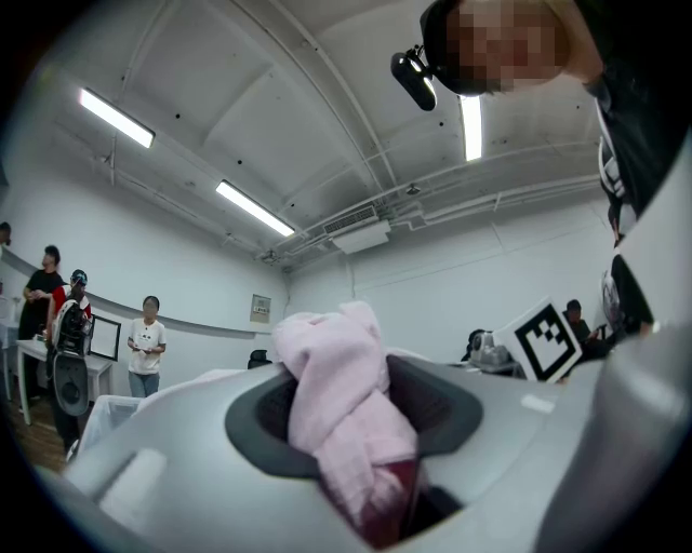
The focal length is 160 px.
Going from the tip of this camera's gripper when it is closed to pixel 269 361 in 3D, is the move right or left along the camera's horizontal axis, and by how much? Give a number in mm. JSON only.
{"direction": "left", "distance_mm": 1084}

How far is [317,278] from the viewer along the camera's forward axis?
345.2 centimetres

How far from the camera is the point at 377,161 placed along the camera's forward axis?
1.984 metres

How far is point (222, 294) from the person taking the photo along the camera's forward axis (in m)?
2.401

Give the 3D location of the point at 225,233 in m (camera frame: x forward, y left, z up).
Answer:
(2.301, 2.084, 0.700)

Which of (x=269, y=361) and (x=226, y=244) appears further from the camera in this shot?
(x=226, y=244)

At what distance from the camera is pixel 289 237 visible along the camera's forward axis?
8.728ft

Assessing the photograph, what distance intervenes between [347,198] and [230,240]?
236.2 centimetres

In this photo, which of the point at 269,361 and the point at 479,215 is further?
the point at 479,215

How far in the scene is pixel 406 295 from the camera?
2486mm

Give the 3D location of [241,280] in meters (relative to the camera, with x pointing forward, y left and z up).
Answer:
(2.802, 2.082, -0.094)

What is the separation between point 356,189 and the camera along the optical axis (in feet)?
7.900

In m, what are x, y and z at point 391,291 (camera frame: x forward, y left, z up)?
(2.616, -0.695, -0.258)

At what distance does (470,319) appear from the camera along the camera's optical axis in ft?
6.353

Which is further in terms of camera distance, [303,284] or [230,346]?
[303,284]

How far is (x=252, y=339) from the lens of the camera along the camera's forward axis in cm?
274.2

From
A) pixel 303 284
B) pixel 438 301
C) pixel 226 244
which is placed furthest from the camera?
pixel 303 284

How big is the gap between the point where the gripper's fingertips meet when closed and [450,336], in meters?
2.495

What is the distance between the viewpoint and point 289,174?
202.7cm

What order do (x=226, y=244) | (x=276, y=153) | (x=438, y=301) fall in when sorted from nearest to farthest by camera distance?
(x=276, y=153)
(x=438, y=301)
(x=226, y=244)

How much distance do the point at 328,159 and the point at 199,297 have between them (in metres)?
2.856

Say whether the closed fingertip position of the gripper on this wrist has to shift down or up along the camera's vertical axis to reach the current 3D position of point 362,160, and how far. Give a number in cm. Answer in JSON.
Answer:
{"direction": "up", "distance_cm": 154.6}

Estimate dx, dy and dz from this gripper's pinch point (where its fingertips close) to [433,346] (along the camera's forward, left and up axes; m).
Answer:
(1.959, -1.181, -0.961)

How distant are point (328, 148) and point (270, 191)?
108.7 centimetres

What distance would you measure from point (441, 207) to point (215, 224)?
367.1 cm

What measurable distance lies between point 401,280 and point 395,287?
164 mm

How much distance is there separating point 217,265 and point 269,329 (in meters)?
1.621
